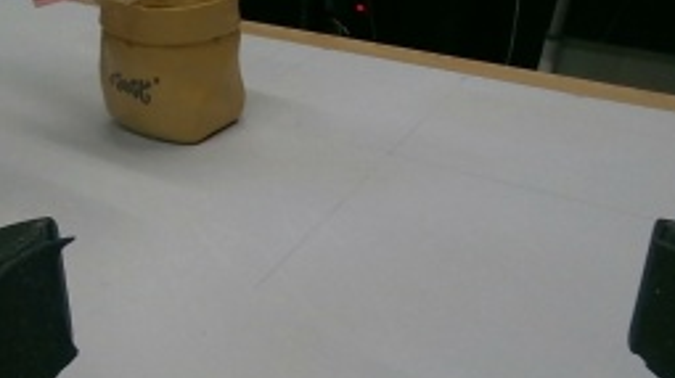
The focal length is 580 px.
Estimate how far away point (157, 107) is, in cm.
31.4
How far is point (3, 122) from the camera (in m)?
0.353
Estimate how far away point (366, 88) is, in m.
0.407
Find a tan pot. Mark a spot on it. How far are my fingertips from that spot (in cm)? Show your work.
Where the fingertips would meet: at (345, 255), depth ≈ 11.2 cm
Tan pot: at (170, 56), depth ≈ 29.9 cm
Ahead = object depth - fingertip depth = 29.9 - 11.2 = 18.7 cm
Right of the fingertips ≈ -7.6 cm
Down from the fingertips ≈ -9.2 cm
Total distance = √(ahead² + right² + down²) = √(18.7² + (-7.6)² + (-9.2)²) = 22.2 cm
